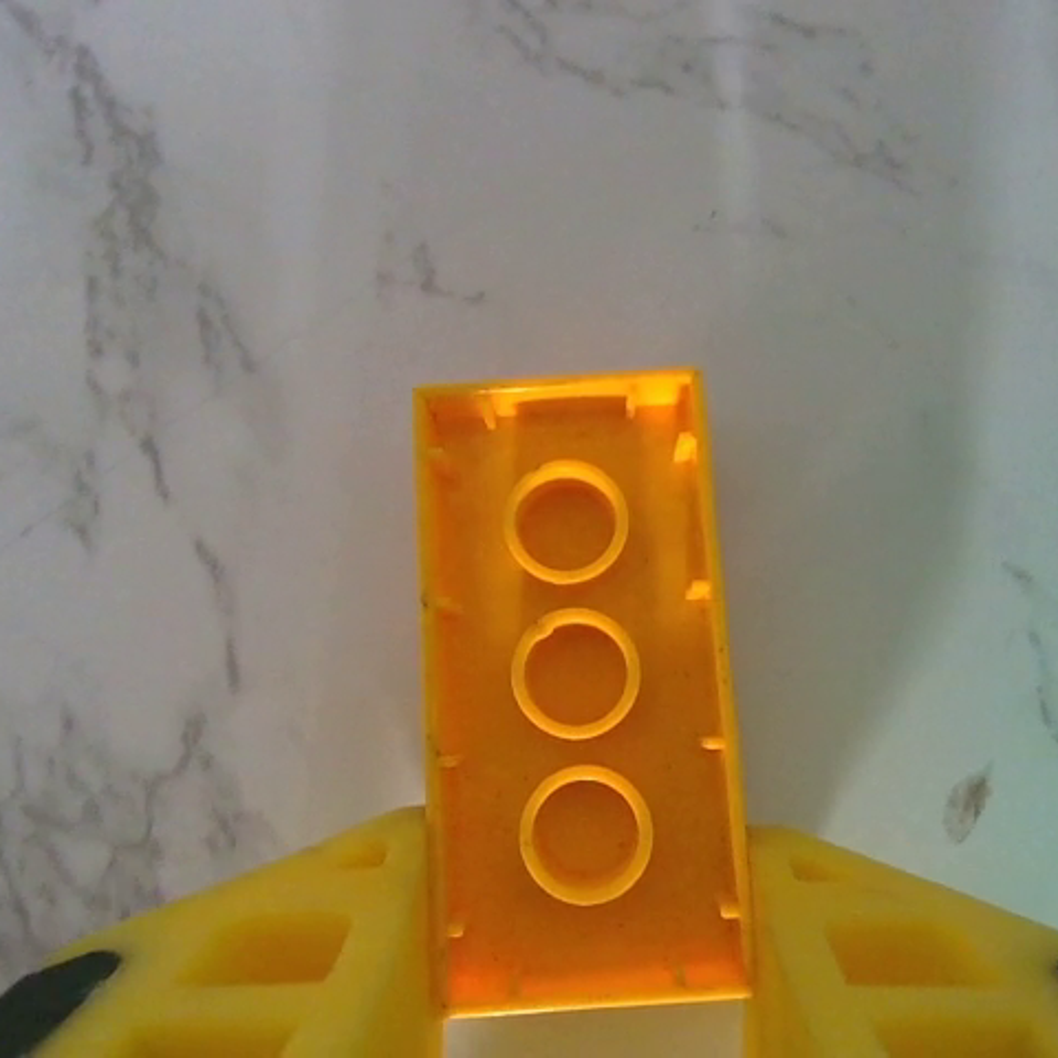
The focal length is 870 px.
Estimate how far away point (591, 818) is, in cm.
8.7
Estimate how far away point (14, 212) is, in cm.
11.8
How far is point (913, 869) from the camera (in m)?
0.096
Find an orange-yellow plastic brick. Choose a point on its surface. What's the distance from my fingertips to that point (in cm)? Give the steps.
Where the fingertips would meet: pixel (593, 870), depth ≈ 9.3 cm
Orange-yellow plastic brick: pixel (585, 814), depth ≈ 8.7 cm
Forward = object depth − fingertip depth = 8.7 − 9.3 = -0.6 cm
Right of the fingertips ≈ -0.1 cm
Down from the fingertips ≈ -0.8 cm
Distance = √(forward² + right² + down²) = √((-0.6)² + (-0.1)² + (-0.8)²) = 1.0 cm
